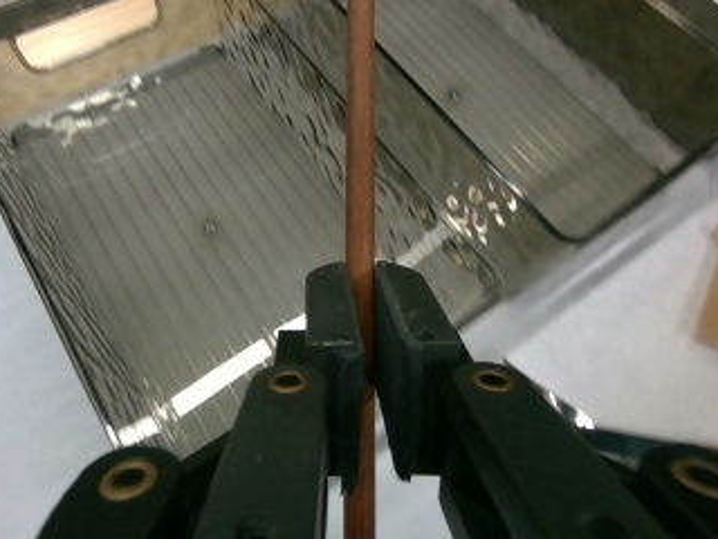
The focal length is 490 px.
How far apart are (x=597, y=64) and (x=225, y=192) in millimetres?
249

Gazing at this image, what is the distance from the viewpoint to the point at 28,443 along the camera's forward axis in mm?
220

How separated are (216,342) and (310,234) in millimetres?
80

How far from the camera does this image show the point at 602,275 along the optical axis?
0.960ft

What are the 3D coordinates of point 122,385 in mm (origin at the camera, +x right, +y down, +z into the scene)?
(-111, 54, 218)

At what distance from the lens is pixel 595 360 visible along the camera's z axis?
0.271 metres

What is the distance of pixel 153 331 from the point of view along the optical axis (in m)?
0.247

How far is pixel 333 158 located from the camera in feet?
0.891

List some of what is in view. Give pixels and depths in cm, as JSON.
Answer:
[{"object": "chopstick", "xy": [360, 135], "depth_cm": 8.9}]

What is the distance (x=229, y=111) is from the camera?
1.016ft

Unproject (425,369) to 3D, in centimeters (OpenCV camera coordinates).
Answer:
(1.0, 1.5, 7.6)

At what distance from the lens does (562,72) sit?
34.5 cm

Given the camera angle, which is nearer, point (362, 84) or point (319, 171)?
point (362, 84)

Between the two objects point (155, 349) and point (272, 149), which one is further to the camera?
point (272, 149)

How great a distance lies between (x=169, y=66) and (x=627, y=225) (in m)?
0.311

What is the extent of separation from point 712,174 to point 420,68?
7.92 inches

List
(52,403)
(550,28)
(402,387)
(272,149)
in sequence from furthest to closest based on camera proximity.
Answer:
(550,28), (272,149), (52,403), (402,387)

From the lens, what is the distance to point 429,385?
0.253ft
